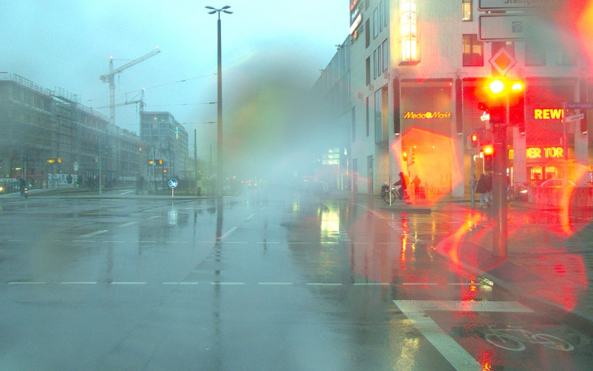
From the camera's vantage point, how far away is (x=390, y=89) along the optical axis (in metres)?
45.7

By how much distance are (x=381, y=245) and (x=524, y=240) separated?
1721 inches

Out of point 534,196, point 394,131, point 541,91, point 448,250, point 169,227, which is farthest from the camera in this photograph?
point 541,91

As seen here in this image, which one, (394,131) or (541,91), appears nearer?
(394,131)

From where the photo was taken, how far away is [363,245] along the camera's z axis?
56.5 metres

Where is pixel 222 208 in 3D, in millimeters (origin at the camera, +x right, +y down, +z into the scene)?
(-6128, 1794, 45553)

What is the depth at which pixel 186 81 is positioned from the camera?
4521 cm

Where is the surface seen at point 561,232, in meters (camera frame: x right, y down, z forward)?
(6.91, 1.16, 14.53)

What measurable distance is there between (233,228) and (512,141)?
3994cm

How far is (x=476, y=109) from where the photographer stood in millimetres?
10941

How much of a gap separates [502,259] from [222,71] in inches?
1496

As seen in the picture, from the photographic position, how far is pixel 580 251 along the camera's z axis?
1083 cm

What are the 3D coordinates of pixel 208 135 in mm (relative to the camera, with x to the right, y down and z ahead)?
(-6246, -3422, 39249)

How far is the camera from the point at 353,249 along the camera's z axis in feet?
185

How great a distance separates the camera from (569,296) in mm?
7041

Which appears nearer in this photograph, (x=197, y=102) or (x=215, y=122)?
(x=197, y=102)

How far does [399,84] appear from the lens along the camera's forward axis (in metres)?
45.3

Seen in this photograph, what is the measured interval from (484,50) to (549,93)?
1679 inches

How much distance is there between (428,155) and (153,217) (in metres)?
26.1

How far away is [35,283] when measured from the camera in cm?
770

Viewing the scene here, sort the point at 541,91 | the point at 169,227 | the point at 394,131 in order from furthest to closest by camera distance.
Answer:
the point at 541,91, the point at 394,131, the point at 169,227

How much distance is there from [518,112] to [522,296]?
4153 centimetres
